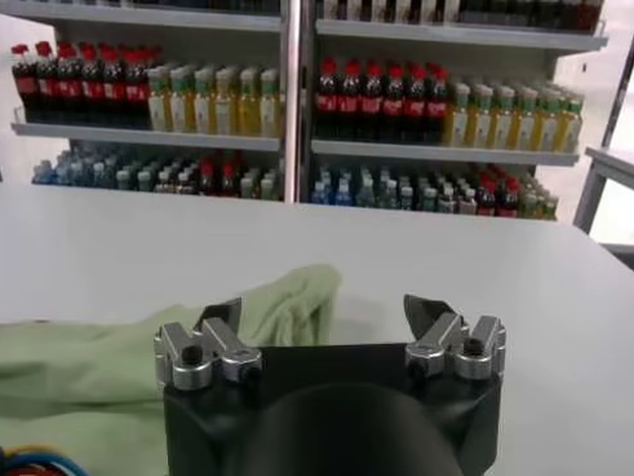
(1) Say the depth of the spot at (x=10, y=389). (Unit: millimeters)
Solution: 283 mm
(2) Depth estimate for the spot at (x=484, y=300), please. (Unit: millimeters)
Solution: 407 mm
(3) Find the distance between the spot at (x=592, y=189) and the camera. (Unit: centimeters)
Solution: 115.8 cm
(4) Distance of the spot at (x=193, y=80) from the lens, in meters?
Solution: 1.366 m
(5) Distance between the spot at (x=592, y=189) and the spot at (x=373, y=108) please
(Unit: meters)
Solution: 0.679 m
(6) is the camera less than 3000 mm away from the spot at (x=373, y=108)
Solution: yes
